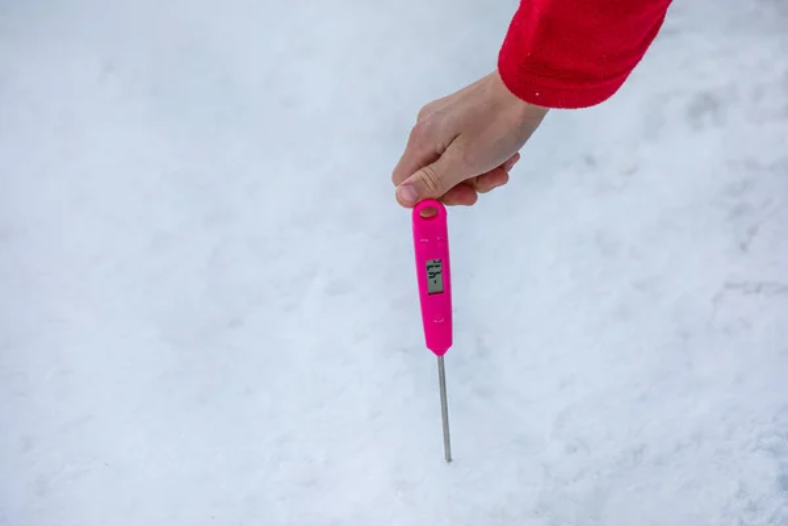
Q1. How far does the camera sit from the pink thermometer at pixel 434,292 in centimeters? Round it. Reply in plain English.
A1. Looks like 81 cm.

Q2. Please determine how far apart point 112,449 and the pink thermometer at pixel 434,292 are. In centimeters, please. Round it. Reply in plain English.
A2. Just about 33 cm.

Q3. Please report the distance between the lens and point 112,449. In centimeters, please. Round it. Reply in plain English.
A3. 94 cm or so.

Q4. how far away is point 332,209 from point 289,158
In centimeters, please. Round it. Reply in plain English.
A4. That's roughly 8 cm.

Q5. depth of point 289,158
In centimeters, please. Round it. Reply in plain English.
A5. Roughly 106 cm.

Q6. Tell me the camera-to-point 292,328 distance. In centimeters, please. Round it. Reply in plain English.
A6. Its depth is about 97 cm.

